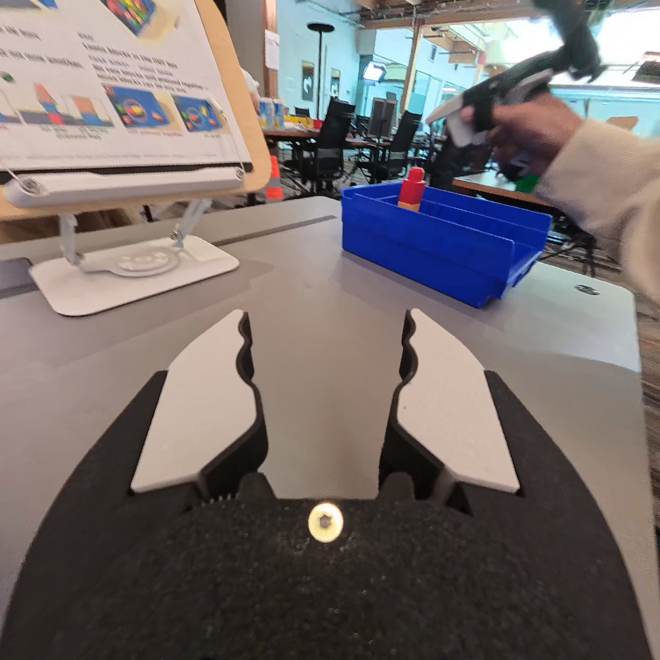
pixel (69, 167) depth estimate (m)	0.24
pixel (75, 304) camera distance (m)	0.31
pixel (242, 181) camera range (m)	0.34
